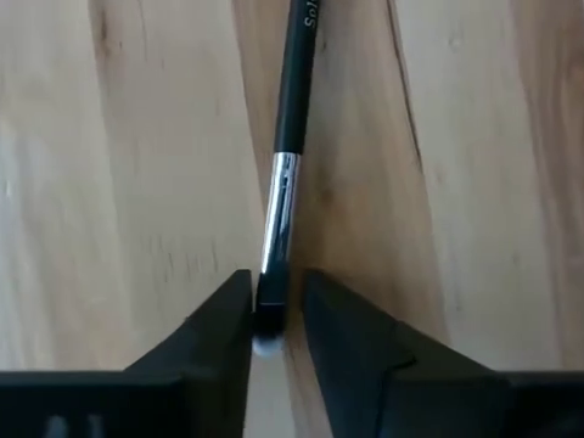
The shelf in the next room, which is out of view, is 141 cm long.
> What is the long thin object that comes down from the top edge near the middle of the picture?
It looks like a makeup brush with a black handle and a shiny silver band.
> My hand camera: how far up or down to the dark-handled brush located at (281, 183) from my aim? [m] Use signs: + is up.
0.033
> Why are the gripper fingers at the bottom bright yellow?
They aren't yellow; the gripper fingers are black.
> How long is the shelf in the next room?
141 cm
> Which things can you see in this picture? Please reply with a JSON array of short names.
["black-handled brush", "wooden surface", "black gripper fingers"]
